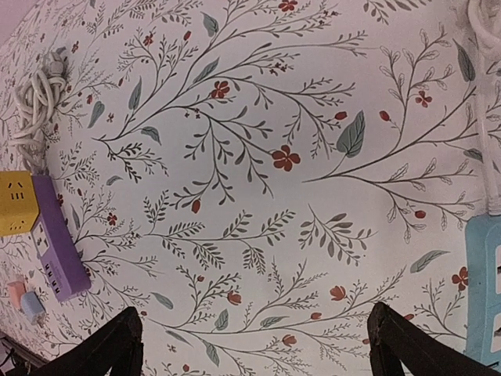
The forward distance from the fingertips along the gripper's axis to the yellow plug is 12.2 cm.
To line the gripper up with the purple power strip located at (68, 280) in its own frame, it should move 20.2 cm to the left and 10.4 cm down.
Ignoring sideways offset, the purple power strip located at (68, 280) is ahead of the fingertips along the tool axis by 10.8 cm.
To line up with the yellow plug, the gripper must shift left.
